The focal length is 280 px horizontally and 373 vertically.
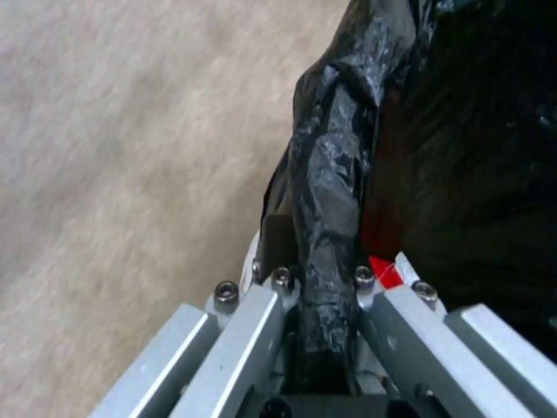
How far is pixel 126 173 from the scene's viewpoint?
13.48 inches

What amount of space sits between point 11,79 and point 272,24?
1.139ft

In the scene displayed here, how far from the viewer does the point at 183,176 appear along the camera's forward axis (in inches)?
14.59

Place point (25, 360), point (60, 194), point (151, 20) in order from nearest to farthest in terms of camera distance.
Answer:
point (25, 360) → point (60, 194) → point (151, 20)

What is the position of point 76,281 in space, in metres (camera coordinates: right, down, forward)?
(-0.220, 0.061, 0.303)

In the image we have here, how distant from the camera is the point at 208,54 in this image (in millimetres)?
414

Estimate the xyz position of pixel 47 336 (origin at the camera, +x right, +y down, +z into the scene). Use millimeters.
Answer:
(-236, 100, 285)

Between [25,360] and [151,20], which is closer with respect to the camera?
[25,360]

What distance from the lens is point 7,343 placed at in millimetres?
271

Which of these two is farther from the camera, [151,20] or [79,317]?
[151,20]

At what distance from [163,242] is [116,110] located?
0.445 ft

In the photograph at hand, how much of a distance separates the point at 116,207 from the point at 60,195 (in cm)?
5.6

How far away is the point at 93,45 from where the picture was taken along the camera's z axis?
1.120 feet

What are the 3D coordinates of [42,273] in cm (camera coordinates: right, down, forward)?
(-24.7, 5.3, 29.1)

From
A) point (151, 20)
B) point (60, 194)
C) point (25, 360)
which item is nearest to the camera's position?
point (25, 360)

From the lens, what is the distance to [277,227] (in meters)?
0.118

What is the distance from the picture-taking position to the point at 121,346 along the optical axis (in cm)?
30.9

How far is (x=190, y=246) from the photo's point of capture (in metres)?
0.356

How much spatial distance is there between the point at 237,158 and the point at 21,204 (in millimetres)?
241

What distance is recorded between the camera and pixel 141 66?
1.201ft

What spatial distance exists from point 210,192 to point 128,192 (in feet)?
0.325

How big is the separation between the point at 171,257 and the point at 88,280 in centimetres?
8.8
